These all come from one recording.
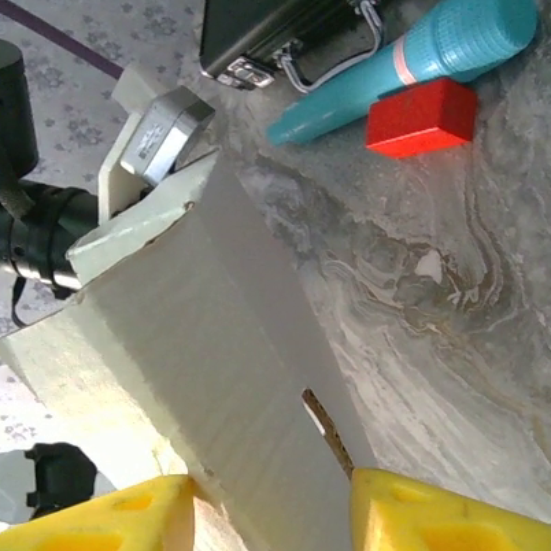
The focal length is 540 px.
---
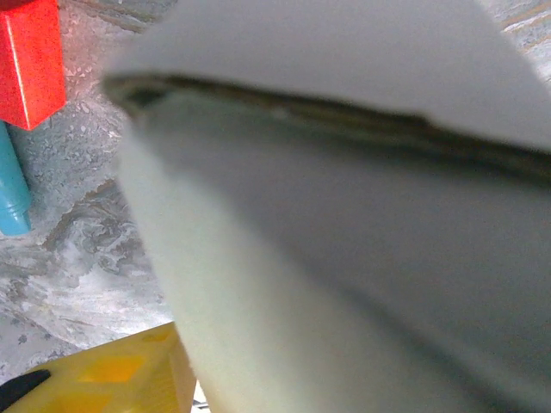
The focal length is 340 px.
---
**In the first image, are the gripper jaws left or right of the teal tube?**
left

